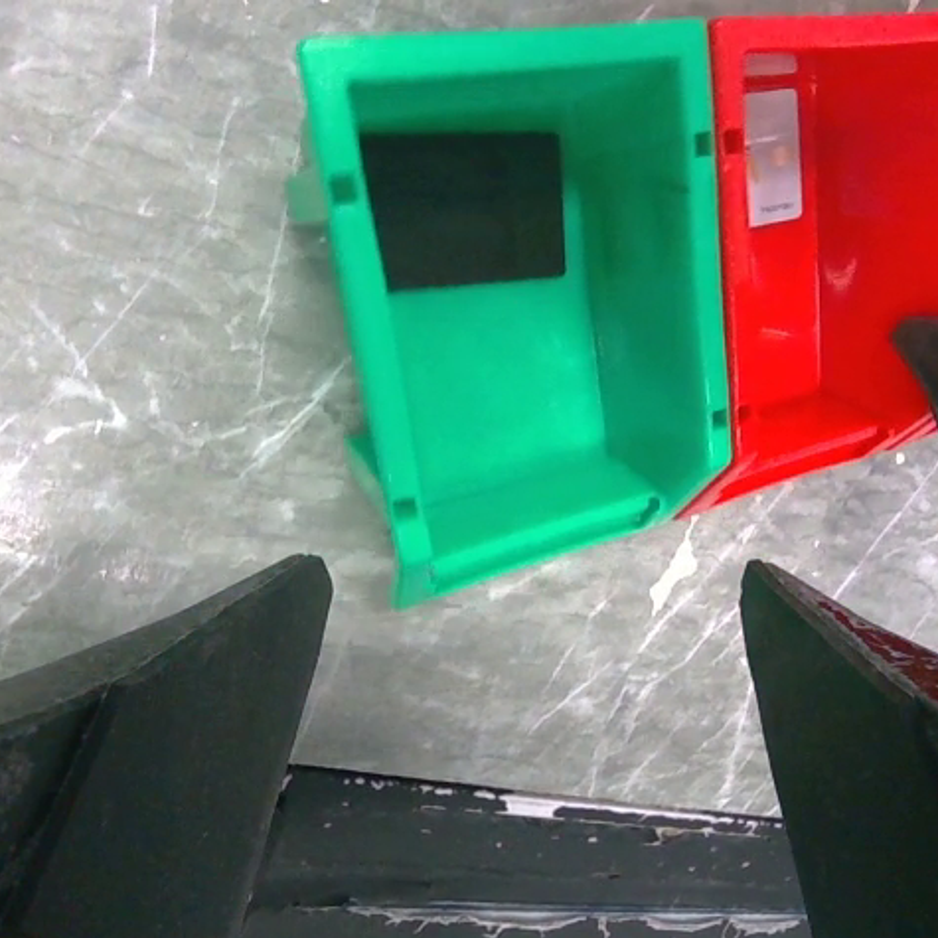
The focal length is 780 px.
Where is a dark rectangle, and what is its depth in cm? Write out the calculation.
Position in the image: (461, 210)
Opposite edges: (460, 133), (465, 285)
Size in pixels = sqrt((465 - 460)^2 + (285 - 133)^2) = 152 px
Actual size ≈ 5.1 cm
Distance = focal length * actual size / size in pixels = 780 * 5.1 / 152 = 26.2 cm
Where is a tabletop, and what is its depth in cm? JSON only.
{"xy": [131, 299], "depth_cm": 25.1}
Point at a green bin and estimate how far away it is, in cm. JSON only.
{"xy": [526, 376], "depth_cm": 31.4}
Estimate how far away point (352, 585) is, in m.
0.310
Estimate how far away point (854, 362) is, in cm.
35.5
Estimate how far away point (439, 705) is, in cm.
34.2
